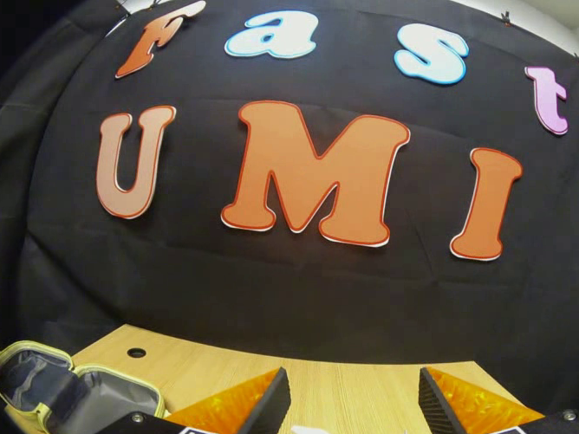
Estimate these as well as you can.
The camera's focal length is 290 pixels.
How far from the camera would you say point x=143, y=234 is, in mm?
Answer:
640
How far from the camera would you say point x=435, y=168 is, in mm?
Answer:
543
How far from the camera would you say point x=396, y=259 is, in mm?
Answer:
572
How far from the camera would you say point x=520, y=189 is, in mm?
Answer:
521
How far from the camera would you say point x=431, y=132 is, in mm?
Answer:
539
